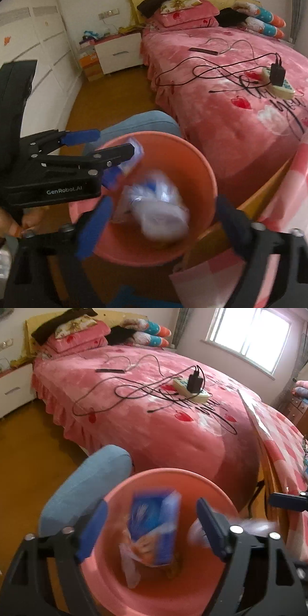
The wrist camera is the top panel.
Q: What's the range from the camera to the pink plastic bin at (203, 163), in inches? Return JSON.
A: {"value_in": 8.2}
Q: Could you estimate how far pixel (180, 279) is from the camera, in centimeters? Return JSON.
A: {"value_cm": 7.9}
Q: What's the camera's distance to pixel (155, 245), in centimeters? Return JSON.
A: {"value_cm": 30.8}
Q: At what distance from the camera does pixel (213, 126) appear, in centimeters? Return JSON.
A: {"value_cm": 31.2}
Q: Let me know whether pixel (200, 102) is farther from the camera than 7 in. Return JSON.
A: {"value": true}
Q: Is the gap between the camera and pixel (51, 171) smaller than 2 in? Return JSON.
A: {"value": false}
